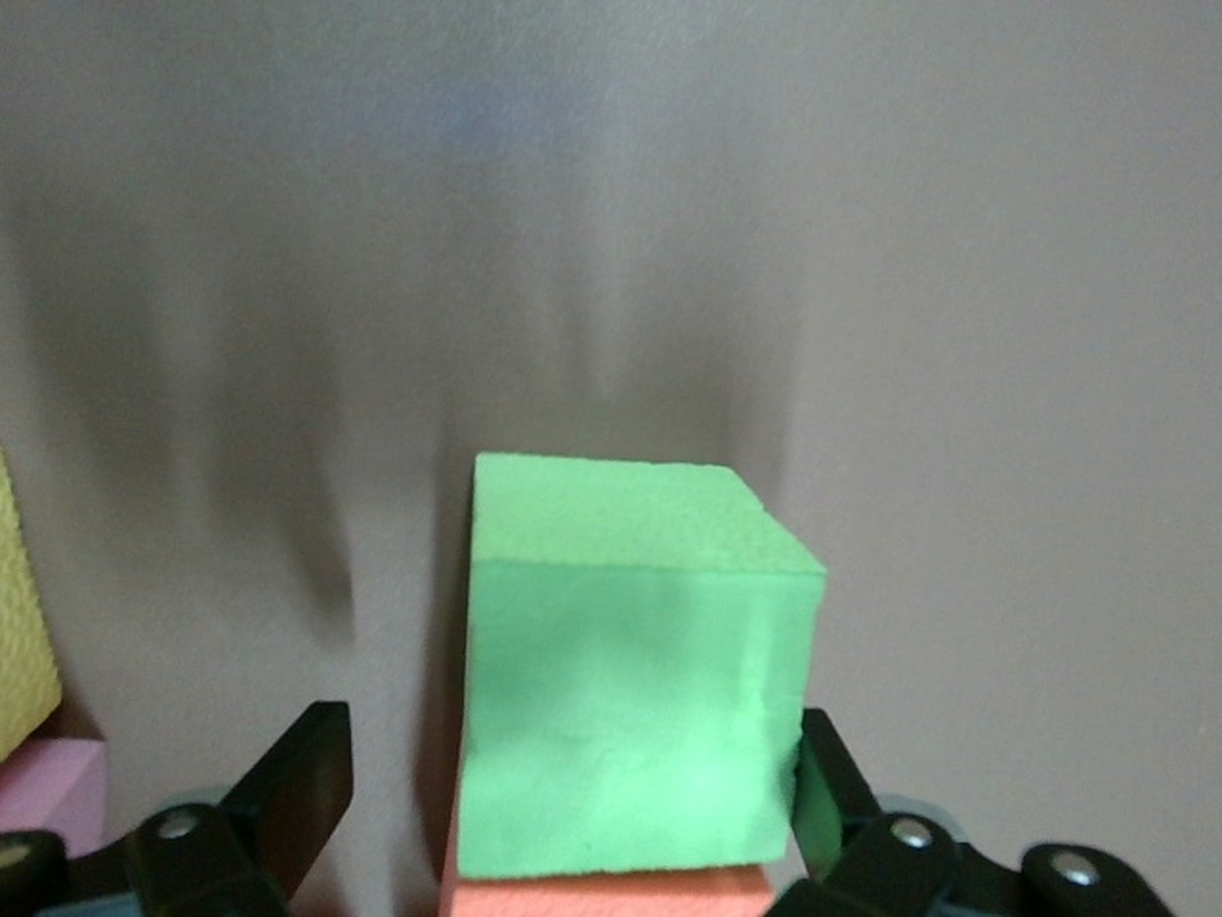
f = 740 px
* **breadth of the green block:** 2 in.
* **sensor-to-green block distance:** 5 in.
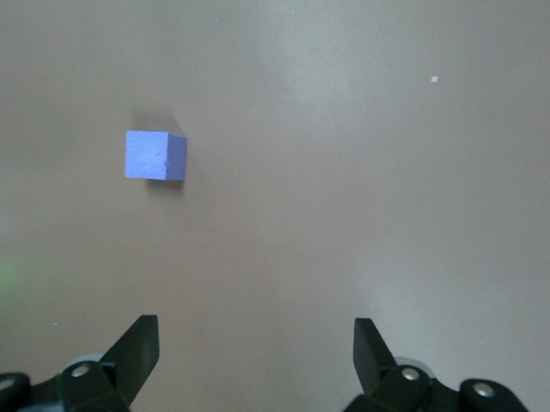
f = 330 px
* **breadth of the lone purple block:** 3 in.
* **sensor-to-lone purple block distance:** 17 in.
